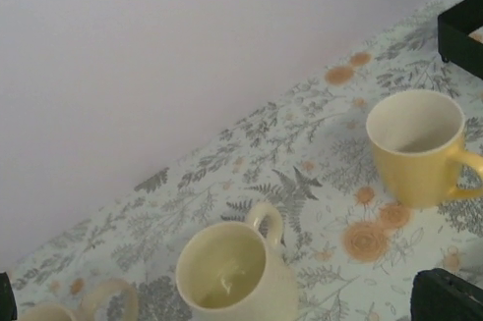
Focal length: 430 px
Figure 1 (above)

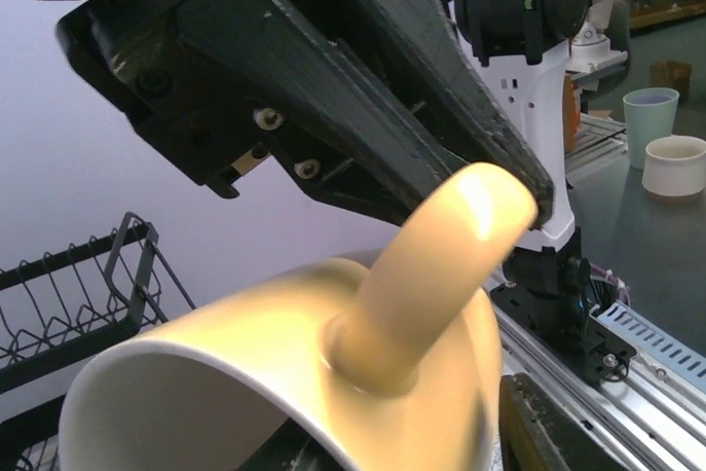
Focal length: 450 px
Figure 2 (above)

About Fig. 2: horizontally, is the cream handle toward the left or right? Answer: right
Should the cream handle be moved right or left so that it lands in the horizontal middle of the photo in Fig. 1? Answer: right
